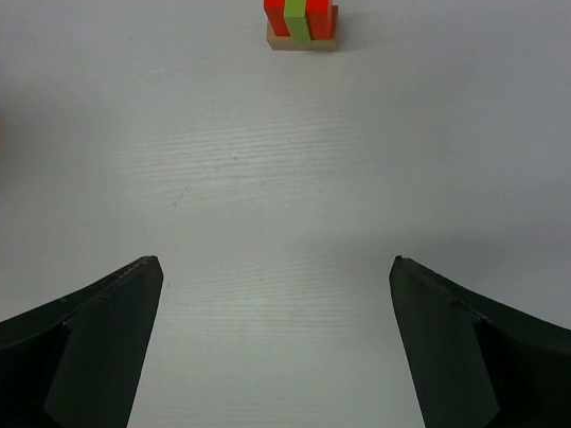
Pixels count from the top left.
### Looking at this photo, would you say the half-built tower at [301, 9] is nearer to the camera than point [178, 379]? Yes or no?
Yes.

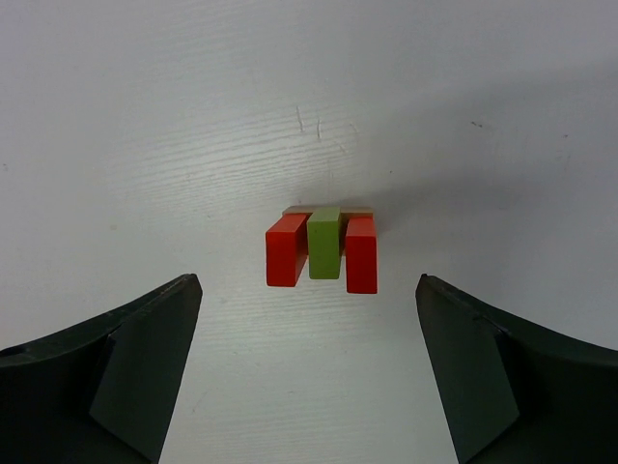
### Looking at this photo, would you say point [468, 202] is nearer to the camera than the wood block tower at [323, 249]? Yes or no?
No.

